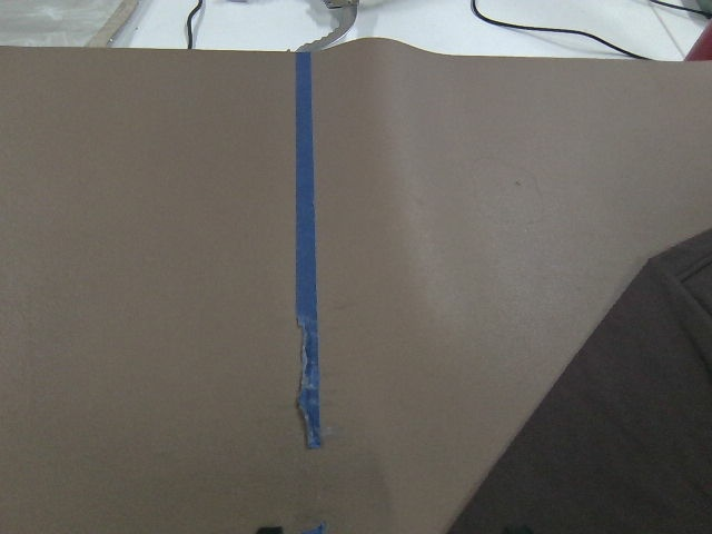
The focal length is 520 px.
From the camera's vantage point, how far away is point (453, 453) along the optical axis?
0.213 meters

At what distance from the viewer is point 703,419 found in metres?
0.226

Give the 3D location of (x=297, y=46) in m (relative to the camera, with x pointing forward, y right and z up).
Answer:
(0.524, -0.060, 0.227)

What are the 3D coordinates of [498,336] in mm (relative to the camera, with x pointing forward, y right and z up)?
(243, 67, -31)

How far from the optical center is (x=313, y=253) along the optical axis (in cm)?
26.2

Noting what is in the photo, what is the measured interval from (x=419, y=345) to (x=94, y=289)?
155 millimetres

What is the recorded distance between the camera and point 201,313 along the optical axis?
9.47 inches

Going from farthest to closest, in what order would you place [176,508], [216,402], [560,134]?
[560,134] > [216,402] > [176,508]

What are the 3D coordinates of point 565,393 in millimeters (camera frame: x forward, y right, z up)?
(230, 93, -55)

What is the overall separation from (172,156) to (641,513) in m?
0.284

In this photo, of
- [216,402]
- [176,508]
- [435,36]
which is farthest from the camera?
[435,36]

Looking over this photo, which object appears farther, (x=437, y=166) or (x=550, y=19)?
(x=550, y=19)

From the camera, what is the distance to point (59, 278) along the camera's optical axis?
0.246m

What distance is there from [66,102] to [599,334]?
0.324 meters

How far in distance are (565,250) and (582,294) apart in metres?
0.026

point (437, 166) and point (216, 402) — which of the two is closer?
point (216, 402)

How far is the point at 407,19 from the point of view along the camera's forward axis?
0.564 meters

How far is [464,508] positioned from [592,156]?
22.0cm

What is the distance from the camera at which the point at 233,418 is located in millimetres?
215

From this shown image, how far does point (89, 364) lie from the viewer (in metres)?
0.224

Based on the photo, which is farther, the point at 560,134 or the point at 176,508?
the point at 560,134

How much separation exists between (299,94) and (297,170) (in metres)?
0.064

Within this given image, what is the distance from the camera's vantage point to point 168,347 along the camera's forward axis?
0.757 feet
